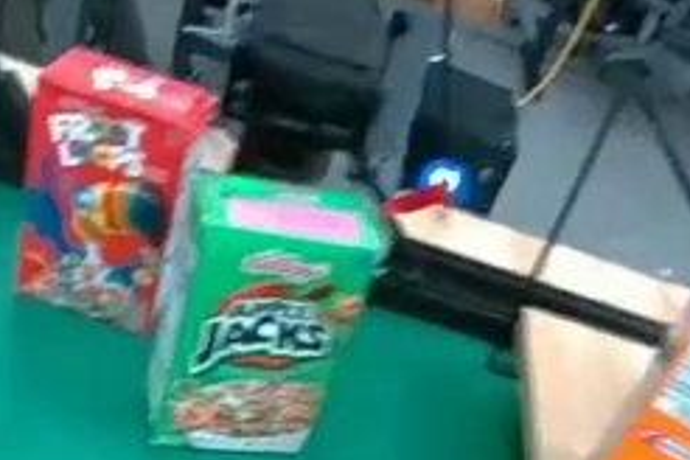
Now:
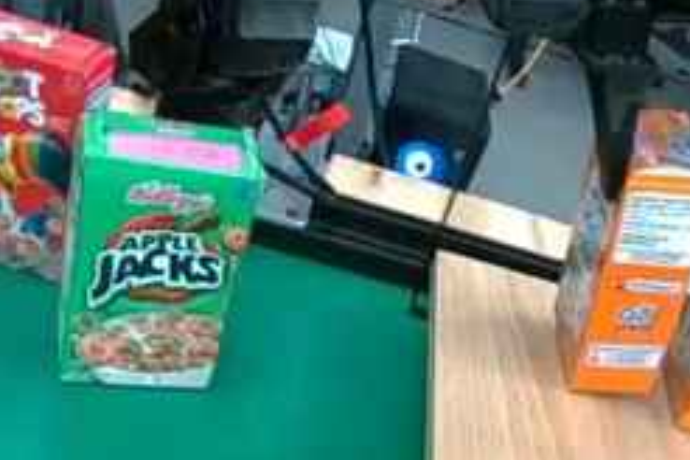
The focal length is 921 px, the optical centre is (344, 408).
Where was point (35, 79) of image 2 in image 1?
[134, 130]
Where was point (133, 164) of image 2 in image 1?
[253, 233]
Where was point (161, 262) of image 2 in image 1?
[268, 330]
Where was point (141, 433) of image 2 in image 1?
out of view
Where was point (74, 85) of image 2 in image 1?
[175, 138]
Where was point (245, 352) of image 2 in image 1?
[331, 411]
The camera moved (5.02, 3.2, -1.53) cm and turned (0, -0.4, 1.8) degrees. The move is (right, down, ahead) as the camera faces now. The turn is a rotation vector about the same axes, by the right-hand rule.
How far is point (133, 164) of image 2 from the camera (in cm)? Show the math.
Match in image 1: (253, 233)
Lens distortion: small
Corrected for the turn = (253, 233) rotated by (0, 0.4, -1.8) degrees = (254, 236)
Parallax in x = 254 - 133 = 121 px
Pixels from centre = 254 - 344 = -90 px
Depth = (focal length * move right - pixels from centre * move ahead) / parallax = (921 * 5.02 - (-90) * (-1.53)) / 121 = (4623.42 - 137.7) / 121 = 4485.72 / 121 = 37.1 cm
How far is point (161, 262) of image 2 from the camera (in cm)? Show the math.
Match in image 1: (268, 330)
Lens distortion: small
Corrected for the turn = (268, 330) rotated by (0, 0.4, -1.8) degrees = (272, 332)
Parallax in x = 272 - 161 = 111 px
Pixels from centre = 272 - 344 = -72 px
Depth = (focal length * move right - pixels from centre * move ahead) / parallax = (921 * 5.02 - (-72) * (-1.53)) / 111 = (4623.42 - 110.16) / 111 = 4513.26 / 111 = 40.7 cm
